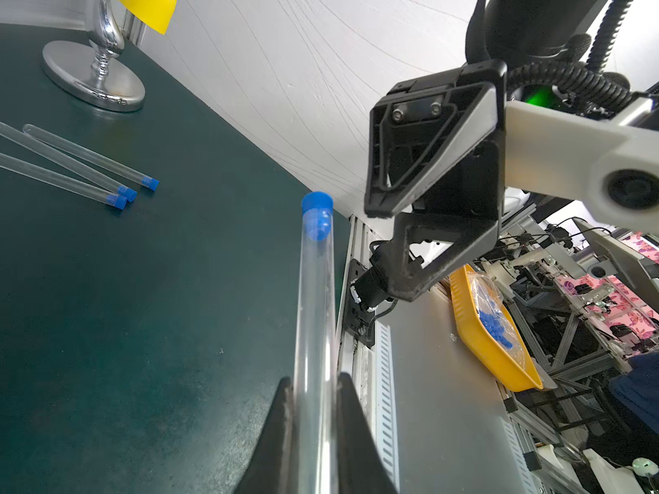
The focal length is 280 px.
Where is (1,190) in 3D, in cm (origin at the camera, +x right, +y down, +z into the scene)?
(-35.5, -5.7, 27.1)

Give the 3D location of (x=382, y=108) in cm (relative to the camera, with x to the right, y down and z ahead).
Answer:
(3.2, -8.2, 17.4)

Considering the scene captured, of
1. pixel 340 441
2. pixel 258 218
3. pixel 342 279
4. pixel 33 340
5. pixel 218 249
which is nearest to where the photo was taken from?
pixel 340 441

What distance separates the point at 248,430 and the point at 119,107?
0.523 metres

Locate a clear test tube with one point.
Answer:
(314,298)

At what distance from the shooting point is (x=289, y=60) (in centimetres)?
64.5

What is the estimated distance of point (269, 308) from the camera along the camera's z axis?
417mm

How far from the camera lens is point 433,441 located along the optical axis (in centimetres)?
47.7

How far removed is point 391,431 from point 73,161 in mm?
572

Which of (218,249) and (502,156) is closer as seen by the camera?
(502,156)

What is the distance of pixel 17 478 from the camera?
0.182 metres

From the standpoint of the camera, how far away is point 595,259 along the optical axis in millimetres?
763

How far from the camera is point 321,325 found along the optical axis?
0.112 metres

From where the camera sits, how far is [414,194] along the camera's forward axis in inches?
5.86

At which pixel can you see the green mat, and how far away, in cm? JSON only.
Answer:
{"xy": [132, 320], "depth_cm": 28.5}

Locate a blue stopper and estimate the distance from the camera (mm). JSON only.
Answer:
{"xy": [316, 203], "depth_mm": 152}

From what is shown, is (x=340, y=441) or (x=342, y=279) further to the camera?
(x=342, y=279)

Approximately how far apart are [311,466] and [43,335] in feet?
0.972

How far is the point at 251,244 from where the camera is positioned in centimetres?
47.7

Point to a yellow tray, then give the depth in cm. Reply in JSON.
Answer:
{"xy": [521, 377], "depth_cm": 72.8}

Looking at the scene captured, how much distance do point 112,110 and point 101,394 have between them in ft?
1.447
